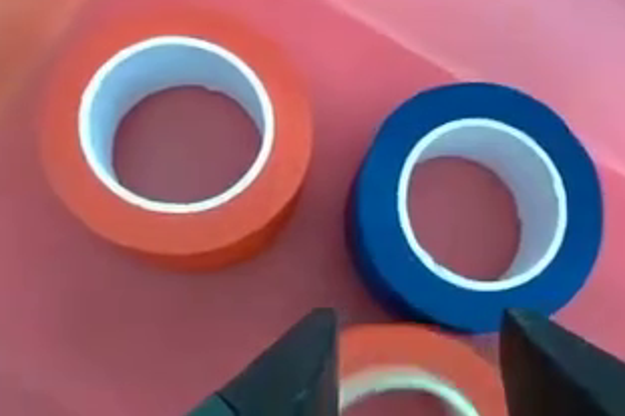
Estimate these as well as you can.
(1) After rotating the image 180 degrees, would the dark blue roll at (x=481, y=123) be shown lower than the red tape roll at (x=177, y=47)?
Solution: no
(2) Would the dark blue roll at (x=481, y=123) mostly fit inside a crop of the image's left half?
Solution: no
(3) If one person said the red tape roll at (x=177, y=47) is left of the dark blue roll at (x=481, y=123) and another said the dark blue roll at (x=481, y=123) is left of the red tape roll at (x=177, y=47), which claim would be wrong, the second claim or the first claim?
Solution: the second claim
